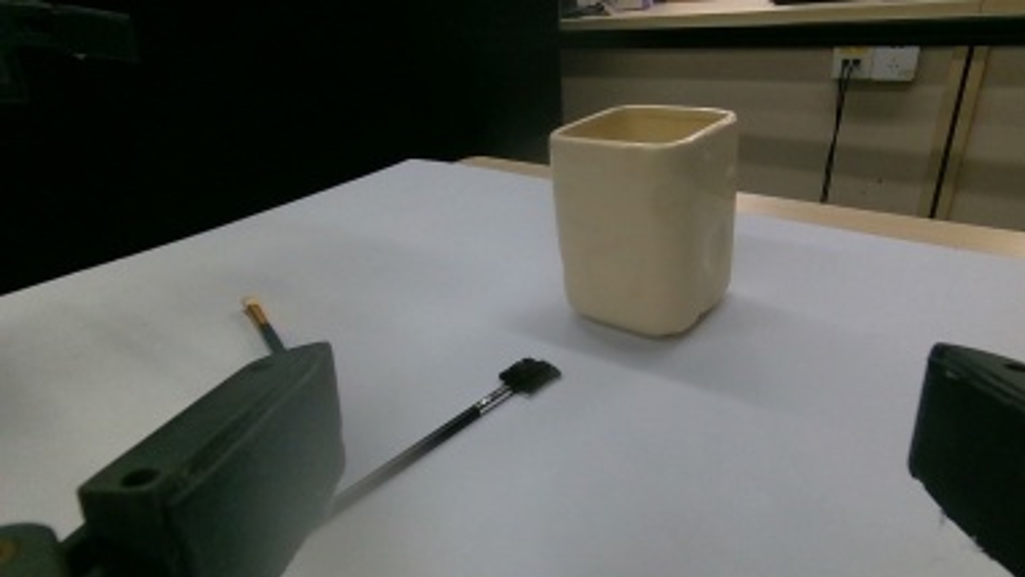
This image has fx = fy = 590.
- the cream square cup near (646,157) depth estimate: 271mm
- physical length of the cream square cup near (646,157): 135mm
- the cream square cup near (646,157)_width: 95mm
